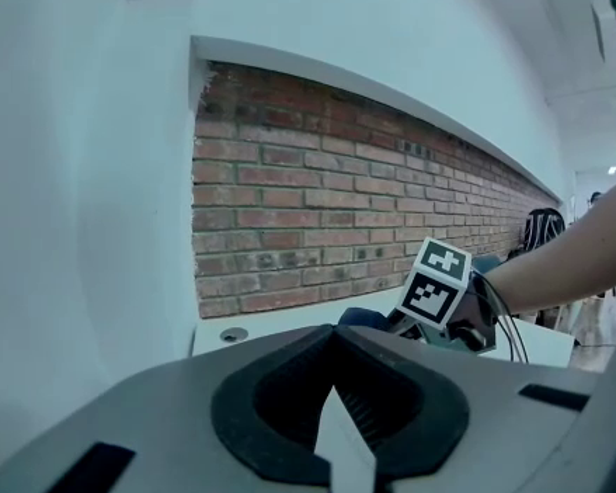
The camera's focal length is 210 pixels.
i need the depth for the cloth located at column 358, row 320
Answer in a sentence. -> Looking through the camera, the cloth located at column 358, row 320 is about 33.2 centimetres away.
i need the depth for pixel column 333, row 271
Answer in a sentence. -> Looking through the camera, pixel column 333, row 271 is about 68.7 centimetres away.
i need the depth for pixel column 146, row 297
Answer in a sentence. -> Looking through the camera, pixel column 146, row 297 is about 26.2 centimetres away.
i need the depth for pixel column 139, row 200
Answer in a sentence. -> Looking through the camera, pixel column 139, row 200 is about 24.9 centimetres away.
i need the depth for pixel column 267, row 344
Answer in a sentence. -> Looking through the camera, pixel column 267, row 344 is about 9.0 centimetres away.
i need the depth for pixel column 498, row 218
Answer in a sentence. -> Looking through the camera, pixel column 498, row 218 is about 116.3 centimetres away.
So is pixel column 244, row 224 further from the camera than 130 centimetres, would you say? Write 1 for yes and 0 for no. -> 0
Please report the distance between the lens and pixel column 229, row 117. Answer in a sentence. -> Seen from the camera, pixel column 229, row 117 lies at a depth of 49.9 centimetres.
